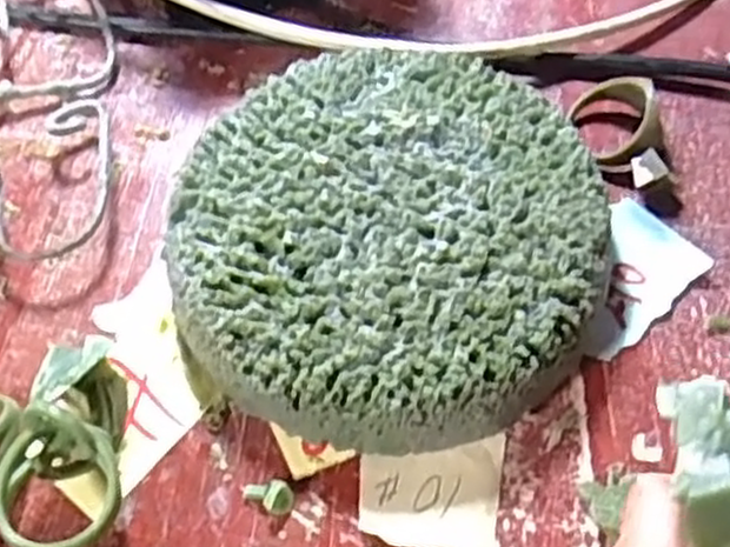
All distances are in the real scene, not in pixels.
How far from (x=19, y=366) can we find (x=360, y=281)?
0.088m

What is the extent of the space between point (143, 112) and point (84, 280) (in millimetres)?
56

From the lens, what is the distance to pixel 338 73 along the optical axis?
228 millimetres

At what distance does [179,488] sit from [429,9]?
16.1 centimetres

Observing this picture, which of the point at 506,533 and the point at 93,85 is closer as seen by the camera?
the point at 506,533

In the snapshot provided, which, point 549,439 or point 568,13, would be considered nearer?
point 549,439

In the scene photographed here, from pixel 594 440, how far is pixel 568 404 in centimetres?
1.0

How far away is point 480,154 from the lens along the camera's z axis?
0.215 metres

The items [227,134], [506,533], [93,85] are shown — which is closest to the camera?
[506,533]

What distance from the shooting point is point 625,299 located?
21.9 cm

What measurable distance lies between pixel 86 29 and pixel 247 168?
0.310 feet

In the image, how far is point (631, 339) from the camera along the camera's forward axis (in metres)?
0.214

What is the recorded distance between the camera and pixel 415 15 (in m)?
0.273

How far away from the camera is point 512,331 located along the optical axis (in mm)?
193

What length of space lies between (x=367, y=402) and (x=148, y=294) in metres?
0.069

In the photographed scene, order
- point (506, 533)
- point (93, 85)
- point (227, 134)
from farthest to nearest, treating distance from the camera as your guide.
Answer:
point (93, 85) → point (227, 134) → point (506, 533)

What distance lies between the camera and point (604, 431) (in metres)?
0.202

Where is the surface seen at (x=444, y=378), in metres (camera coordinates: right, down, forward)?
(0.017, 0.022, 0.188)

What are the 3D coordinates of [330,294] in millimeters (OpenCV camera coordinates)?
(-8, 5, 197)

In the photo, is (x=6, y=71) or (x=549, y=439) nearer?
(x=549, y=439)

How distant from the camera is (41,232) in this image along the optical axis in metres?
0.237

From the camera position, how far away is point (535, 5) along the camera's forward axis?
0.273 meters

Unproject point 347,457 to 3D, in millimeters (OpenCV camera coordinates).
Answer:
(-4, 41, 202)
